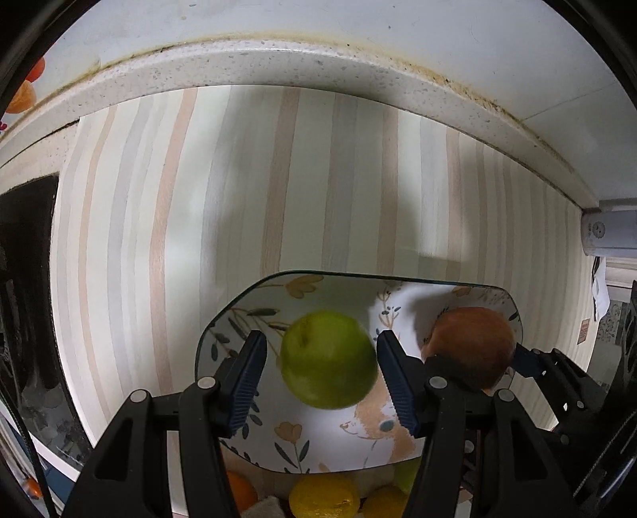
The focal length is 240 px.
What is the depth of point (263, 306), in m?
0.14
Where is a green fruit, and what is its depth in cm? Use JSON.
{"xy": [328, 357], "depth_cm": 10.5}
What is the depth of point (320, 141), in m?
0.15
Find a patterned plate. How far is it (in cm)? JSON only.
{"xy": [288, 436], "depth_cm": 15.6}
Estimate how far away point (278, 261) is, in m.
0.16
